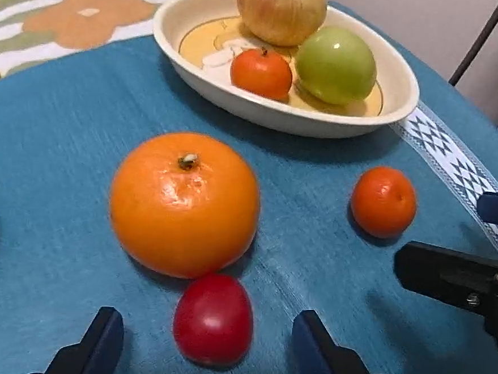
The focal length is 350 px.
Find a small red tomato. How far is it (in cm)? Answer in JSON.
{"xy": [213, 320], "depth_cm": 11.5}
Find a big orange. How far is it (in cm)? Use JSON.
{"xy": [184, 204], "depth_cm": 11.5}
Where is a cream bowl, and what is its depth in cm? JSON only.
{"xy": [285, 120], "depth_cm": 17.2}
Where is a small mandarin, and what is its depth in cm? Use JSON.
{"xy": [383, 201], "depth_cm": 15.2}
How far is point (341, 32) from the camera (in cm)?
18.7
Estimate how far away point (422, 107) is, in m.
0.25
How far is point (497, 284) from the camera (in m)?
0.08
